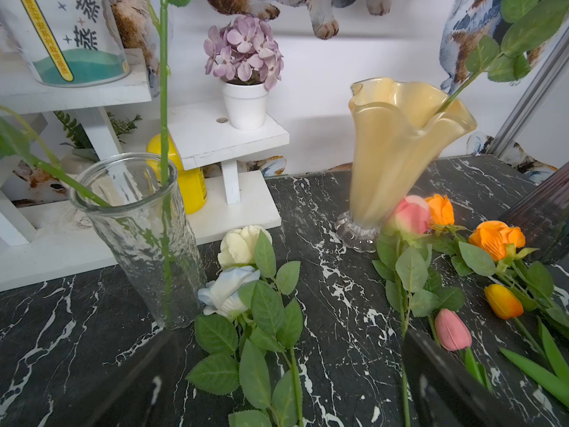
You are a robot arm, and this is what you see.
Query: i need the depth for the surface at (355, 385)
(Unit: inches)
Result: 10.8
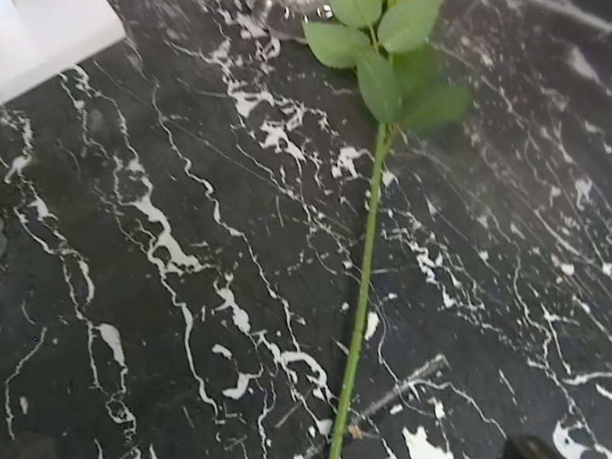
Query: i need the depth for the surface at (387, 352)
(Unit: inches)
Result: 12.1
